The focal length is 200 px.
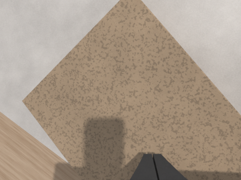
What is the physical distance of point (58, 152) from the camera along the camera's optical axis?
20.1cm

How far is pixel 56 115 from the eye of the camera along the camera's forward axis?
168 mm

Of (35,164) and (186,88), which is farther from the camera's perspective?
(35,164)

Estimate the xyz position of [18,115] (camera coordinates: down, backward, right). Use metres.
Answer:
(0.027, -0.210, -0.109)

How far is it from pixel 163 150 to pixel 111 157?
0.042m

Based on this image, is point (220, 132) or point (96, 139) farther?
point (96, 139)

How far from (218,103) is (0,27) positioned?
8.53 inches

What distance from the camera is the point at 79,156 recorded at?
0.165 m

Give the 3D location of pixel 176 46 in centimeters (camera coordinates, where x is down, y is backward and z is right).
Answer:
(-3.0, -13.6, 3.9)

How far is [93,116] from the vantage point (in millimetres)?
158

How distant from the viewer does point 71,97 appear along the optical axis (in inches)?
6.38

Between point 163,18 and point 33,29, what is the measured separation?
0.414ft

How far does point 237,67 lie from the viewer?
0.490ft

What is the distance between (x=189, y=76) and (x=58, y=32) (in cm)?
12.8

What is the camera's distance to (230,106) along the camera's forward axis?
0.427 ft

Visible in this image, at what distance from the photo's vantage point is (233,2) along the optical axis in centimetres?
14.6

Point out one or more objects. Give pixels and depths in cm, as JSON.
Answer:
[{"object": "box", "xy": [144, 110], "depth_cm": 14.6}]
